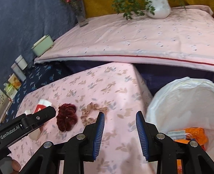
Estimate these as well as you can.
**Is the pink cloth at (x=155, y=41) nearer the camera than the white-lined trash bin at (x=210, y=92), or is it the reverse?**
The white-lined trash bin

**Is pixel (x=145, y=105) nearer the camera than the potted plant at (x=158, y=8), or is it the reverse?**
Pixel (x=145, y=105)

**Is pixel (x=171, y=135) nearer the camera than pixel (x=189, y=102), or is it the reverse?**
Pixel (x=189, y=102)

**Is pixel (x=144, y=124) nearer the camera than the flower vase at (x=81, y=14), or is it the reverse?**
Pixel (x=144, y=124)

**Is pixel (x=84, y=8) nearer the camera than pixel (x=208, y=63), or is it the reverse?**
Pixel (x=208, y=63)

**What's the camera depth reading for pixel (x=129, y=112)?**
About 256 millimetres

**how far away is the flower vase at (x=81, y=14) from pixel (x=171, y=135)**
About 1198 millimetres

**How far apart are pixel (x=84, y=8) and the potted plant at (x=158, y=8) in real space, point to point?**
About 843 millimetres

